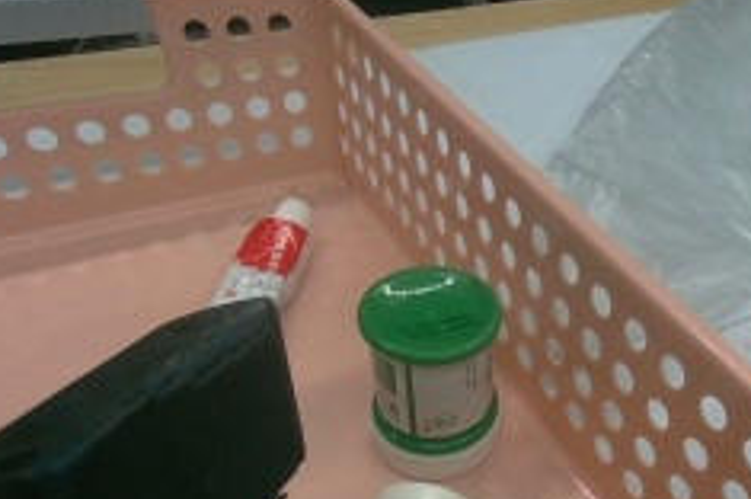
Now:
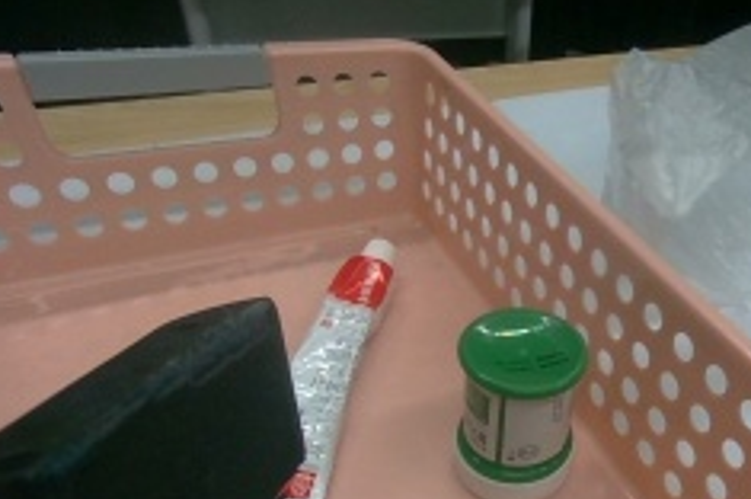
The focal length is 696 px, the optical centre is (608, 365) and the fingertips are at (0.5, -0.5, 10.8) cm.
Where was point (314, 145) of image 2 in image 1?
[214, 99]
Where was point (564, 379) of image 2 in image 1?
[474, 341]
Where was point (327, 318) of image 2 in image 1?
[232, 287]
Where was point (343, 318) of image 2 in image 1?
[249, 286]
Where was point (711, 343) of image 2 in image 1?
[628, 297]
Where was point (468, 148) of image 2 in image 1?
[378, 96]
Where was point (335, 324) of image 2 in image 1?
[241, 293]
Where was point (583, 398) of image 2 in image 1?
[508, 360]
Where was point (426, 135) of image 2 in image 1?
[338, 85]
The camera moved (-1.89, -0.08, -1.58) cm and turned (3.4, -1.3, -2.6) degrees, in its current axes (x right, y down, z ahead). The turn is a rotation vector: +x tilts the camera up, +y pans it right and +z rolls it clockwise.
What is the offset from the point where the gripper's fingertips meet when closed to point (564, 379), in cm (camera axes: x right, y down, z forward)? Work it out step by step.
Same point in image 1: (474, 341)
Lens distortion: small
Without the rotation = (474, 341) rotated by (-3.4, 1.3, 2.6) degrees = (491, 377)
Parallax in x = 491 - 564 = -73 px
Pixels from centre = 491 - 608 = -117 px
Depth = (focal length · move right - pixels from centre · move ahead) / parallax = (696 · (-1.89) - (-117) · (-1.58)) / (-73) = (-1315.44 - 184.86) / (-73) = -1500.3 / (-73) = 20.6 cm
Right of the camera = (x - centre x) · depth / focal length = (564 - 608) · 20.6 / 696 = -1.3 cm
Down from the camera = (y - centre y) · depth / focal length = (379 - 365) · 20.6 / 696 = 0.4 cm
From the fingertips = (right, down, depth) - fingertips = (-1.3, 0.4, 20.6) - (0.5, -0.5, 10.8) = (-1.8, 0.9, 9.8) cm
Is that point where the fingertips would close? no
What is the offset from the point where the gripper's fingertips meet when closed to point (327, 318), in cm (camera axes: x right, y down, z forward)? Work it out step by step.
Same point in image 1: (232, 287)
Lens distortion: small
Without the rotation = (232, 287) rotated by (-3.4, 1.3, 2.6) degrees = (257, 313)
Parallax in x = 257 - 327 = -70 px
Pixels from centre = 257 - 608 = -351 px
Depth = (focal length · move right - pixels from centre · move ahead) / parallax = (696 · (-1.89) - (-351) · (-1.58)) / (-70) = (-1315.44 - 554.58) / (-70) = -1870.02 / (-70) = 26.7 cm
Right of the camera = (x - centre x) · depth / focal length = (327 - 608) · 26.7 / 696 = -10.8 cm
Down from the camera = (y - centre y) · depth / focal length = (318 - 365) · 26.7 / 696 = -1.8 cm
From the fingertips = (right, down, depth) - fingertips = (-10.8, -1.8, 26.7) - (0.5, -0.5, 10.8) = (-11.3, -1.3, 15.9) cm
Is that point where the fingertips would close? no
